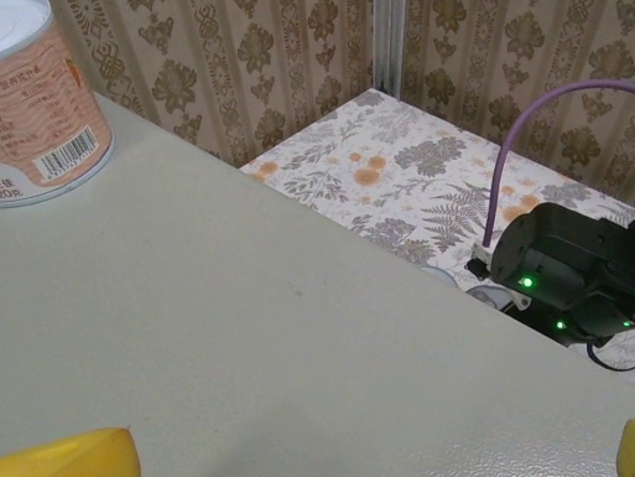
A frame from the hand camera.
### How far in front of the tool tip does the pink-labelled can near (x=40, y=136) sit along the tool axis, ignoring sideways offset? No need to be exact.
0.13 m.

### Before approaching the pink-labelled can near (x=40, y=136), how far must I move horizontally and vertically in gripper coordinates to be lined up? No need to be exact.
0.14 m to the left and 0.04 m up.

